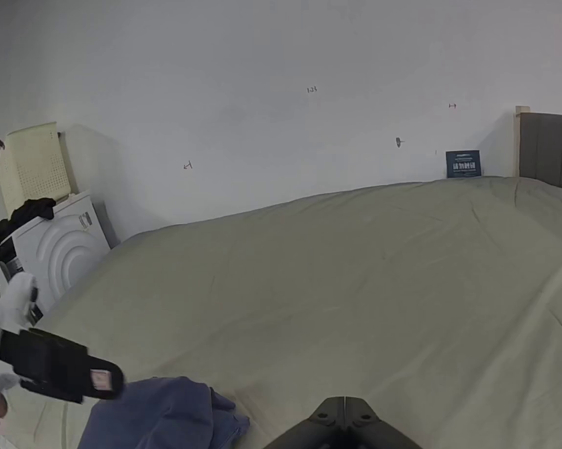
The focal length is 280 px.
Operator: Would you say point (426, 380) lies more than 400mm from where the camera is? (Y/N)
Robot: N.
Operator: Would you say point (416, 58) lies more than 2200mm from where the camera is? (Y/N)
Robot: N.
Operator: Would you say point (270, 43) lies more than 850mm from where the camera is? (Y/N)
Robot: Y.
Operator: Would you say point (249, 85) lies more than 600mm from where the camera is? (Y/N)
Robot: Y.
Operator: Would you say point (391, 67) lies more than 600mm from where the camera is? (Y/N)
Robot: Y.
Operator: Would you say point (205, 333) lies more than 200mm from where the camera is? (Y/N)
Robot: Y.
